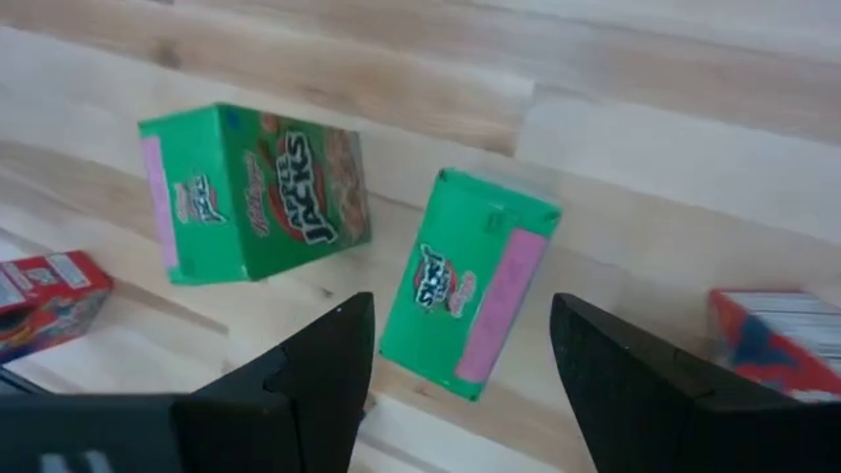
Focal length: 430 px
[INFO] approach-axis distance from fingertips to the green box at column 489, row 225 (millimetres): 33
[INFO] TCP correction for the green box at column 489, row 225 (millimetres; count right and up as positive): 10, 12
